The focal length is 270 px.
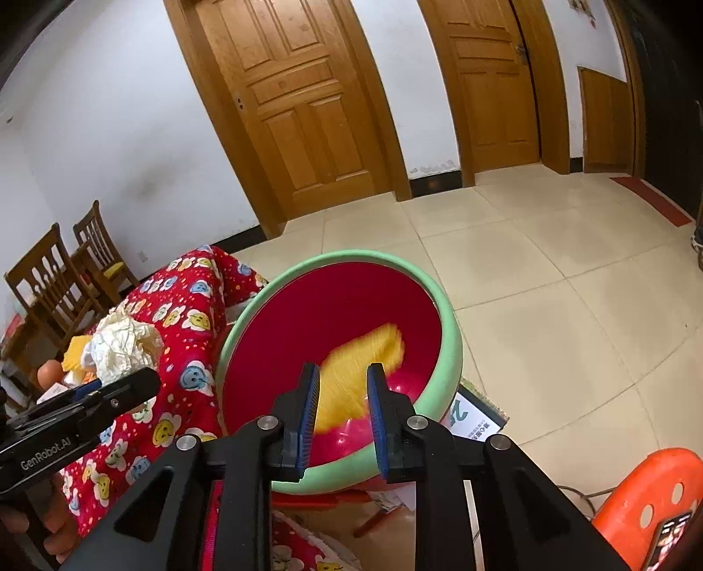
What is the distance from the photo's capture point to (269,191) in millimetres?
1696

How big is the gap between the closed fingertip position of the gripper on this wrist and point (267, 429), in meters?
0.061

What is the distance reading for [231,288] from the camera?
1.630 feet

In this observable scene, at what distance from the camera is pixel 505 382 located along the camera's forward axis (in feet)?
2.077

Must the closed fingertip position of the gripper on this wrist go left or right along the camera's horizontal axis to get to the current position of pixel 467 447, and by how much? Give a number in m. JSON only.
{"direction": "right", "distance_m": 0.037}

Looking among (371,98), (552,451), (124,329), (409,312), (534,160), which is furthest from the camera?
(534,160)

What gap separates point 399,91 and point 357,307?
1.427 m

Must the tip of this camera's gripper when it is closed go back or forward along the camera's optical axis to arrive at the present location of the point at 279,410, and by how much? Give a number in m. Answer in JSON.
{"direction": "back", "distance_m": 0.042}

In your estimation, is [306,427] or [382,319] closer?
[306,427]

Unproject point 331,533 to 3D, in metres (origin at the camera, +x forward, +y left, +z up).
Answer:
(0.460, 0.032, -0.542)

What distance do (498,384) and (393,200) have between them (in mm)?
1330

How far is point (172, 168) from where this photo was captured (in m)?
1.345

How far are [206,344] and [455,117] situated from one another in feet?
5.449

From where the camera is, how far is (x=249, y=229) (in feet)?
5.569

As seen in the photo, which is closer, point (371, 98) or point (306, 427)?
point (306, 427)

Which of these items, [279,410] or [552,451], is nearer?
[279,410]

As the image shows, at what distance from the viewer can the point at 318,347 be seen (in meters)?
0.361

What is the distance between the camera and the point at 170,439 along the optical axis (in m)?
0.152

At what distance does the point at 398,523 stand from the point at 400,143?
5.489 feet

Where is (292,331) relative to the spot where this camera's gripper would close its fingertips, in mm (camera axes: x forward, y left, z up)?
(209, 69, -3)

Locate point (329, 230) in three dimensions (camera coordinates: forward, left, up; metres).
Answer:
(1.564, 0.097, 0.411)

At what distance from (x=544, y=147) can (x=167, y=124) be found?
2.657 meters

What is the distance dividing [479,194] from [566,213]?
0.552m

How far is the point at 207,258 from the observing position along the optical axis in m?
0.406

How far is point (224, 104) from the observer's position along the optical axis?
1.199 meters

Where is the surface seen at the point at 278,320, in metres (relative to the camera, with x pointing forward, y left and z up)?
(0.325, 0.082, -0.025)

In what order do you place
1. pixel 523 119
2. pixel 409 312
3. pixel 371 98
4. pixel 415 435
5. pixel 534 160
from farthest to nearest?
pixel 534 160, pixel 523 119, pixel 371 98, pixel 409 312, pixel 415 435
